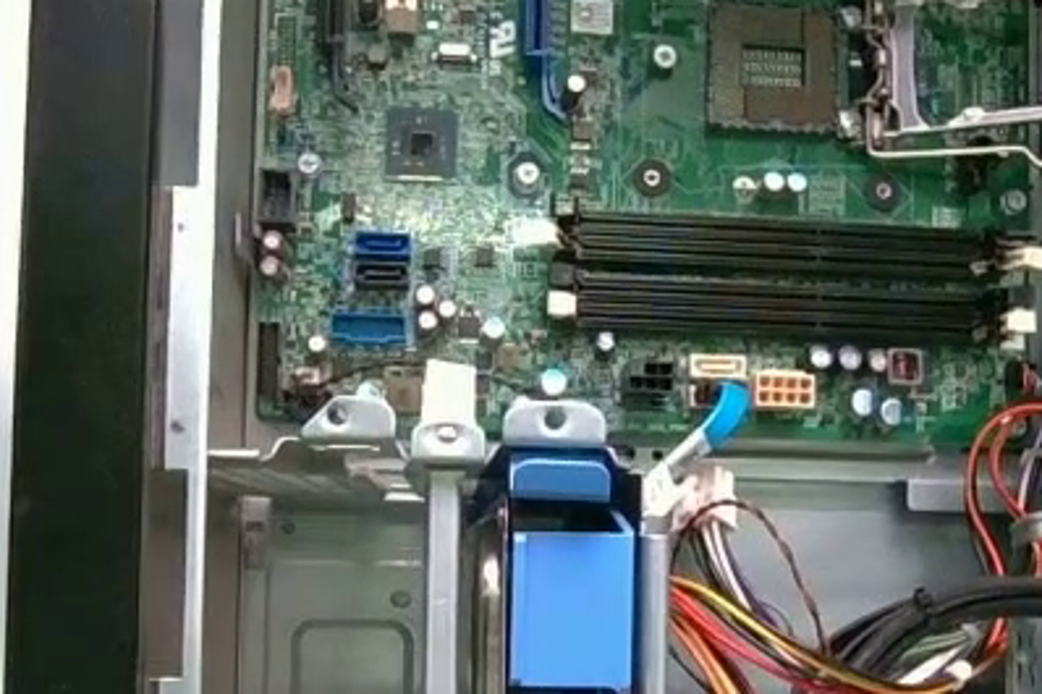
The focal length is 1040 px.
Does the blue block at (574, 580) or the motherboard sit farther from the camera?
motherboard
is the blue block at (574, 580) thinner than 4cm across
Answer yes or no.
Yes.
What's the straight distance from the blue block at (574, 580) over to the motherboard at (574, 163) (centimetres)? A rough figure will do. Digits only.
19
